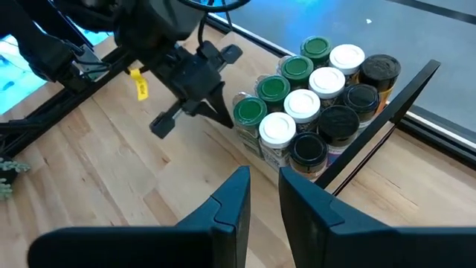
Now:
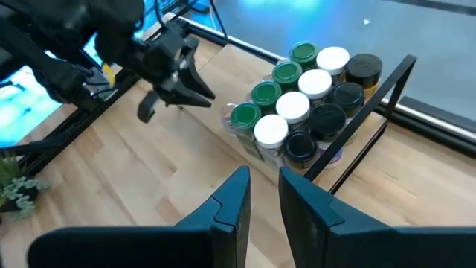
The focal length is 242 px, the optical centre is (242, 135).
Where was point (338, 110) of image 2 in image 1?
[350, 113]
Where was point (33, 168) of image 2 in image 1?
[11, 149]
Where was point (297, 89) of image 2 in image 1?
[307, 87]
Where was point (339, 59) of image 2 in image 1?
[354, 59]
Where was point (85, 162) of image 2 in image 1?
[70, 146]
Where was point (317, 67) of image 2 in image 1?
[330, 64]
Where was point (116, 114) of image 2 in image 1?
[106, 96]
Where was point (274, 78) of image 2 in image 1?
[283, 73]
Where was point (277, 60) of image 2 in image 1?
[282, 53]
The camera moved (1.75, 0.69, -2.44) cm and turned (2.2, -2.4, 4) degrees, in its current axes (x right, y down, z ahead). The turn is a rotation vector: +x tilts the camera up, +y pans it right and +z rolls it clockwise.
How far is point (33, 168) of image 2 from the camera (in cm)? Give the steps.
Same point in image 1: (11, 149)
Lens distortion: small
Without the rotation = (11, 149) rotated by (-2.2, 2.4, -4) degrees = (31, 173)
Disparity in y = 173 − 168 = 5 px, too small to triangulate
Depth by eye ≈ 63.2 cm
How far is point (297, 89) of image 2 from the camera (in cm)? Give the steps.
Same point in image 1: (307, 87)
Lens distortion: small
Without the rotation = (307, 87) rotated by (-2.2, 2.4, -4) degrees = (314, 91)
Disparity in x = 314 − 297 = 17 px
Pixels from centre = 314 − 242 = 72 px
Depth = (focal length × move right − pixels from centre × move ahead) / disparity = (242 × 1.75 − 72 × (-2.44)) / 17 = (423.5 − (-175.68)) / 17 = 599.18 / 17 = 35.2 cm
